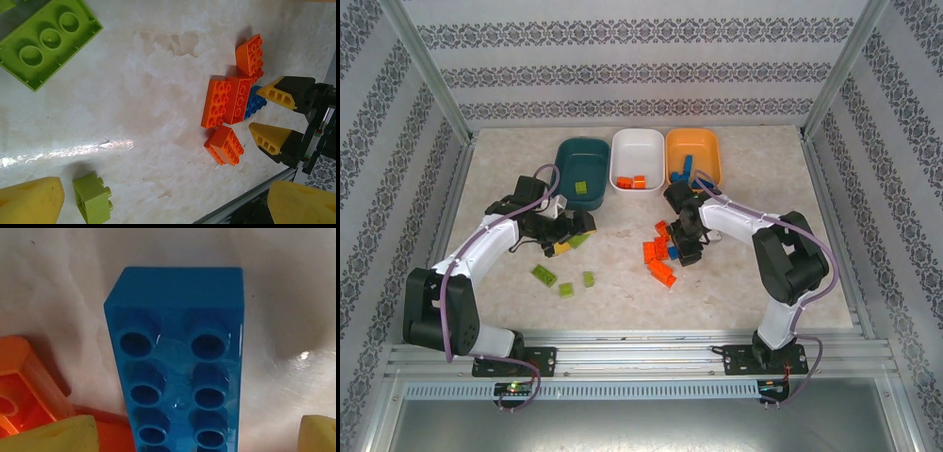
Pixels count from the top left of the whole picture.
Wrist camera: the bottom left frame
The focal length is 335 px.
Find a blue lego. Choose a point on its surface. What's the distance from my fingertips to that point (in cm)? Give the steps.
Where the fingertips would meet: at (198, 431), depth: about 9.3 cm
Blue lego: at (179, 366), depth: about 8.1 cm
Forward = object depth - fingertip depth = 8.1 - 9.3 = -1.2 cm
Right of the fingertips: about -0.5 cm
Down from the fingertips: about -2.1 cm
Distance = sqrt(forward^2 + right^2 + down^2) = sqrt((-1.2)^2 + (-0.5)^2 + (-2.1)^2) = 2.5 cm
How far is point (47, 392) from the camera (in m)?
0.099
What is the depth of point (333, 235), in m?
0.080
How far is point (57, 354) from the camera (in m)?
0.110
